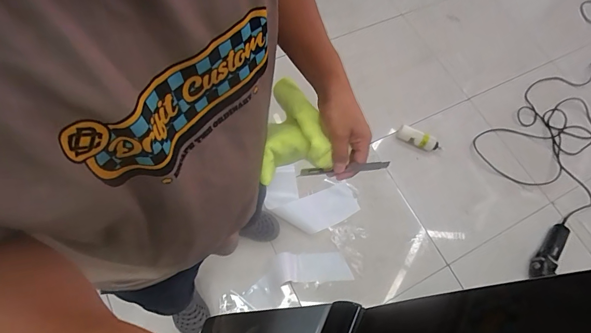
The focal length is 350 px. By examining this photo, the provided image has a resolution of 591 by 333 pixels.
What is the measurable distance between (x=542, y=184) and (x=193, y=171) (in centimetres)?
154.1

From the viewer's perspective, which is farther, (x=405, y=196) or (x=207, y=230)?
(x=405, y=196)

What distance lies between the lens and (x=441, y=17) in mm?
1870

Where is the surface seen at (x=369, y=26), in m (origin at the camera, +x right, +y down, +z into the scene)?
(0.412, -0.783, 1.961)

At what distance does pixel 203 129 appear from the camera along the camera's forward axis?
0.334 metres

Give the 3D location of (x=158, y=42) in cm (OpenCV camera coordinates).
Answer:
(-9.7, -8.8, 24.8)

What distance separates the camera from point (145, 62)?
9.76 inches

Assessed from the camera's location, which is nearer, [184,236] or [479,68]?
[184,236]

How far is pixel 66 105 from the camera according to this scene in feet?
0.693

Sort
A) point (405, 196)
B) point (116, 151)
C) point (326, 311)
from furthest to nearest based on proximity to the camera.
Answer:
point (405, 196), point (116, 151), point (326, 311)

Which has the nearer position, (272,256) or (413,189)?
(272,256)

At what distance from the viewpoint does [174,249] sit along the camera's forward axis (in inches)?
16.36

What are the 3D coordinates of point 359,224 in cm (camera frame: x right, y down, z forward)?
(24.6, 22.4, 136.1)

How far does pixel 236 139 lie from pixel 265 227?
0.971m

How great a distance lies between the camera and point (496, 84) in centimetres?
172.1

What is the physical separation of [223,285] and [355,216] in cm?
54.9

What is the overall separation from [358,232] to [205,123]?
1.102 metres

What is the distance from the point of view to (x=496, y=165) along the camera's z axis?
1.490 m

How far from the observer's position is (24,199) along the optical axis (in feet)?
0.730

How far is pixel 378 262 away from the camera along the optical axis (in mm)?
1368

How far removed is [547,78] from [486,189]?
26.34 inches

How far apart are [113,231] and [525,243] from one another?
159.2 centimetres

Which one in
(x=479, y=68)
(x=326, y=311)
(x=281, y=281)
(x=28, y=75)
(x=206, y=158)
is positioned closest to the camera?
(x=28, y=75)
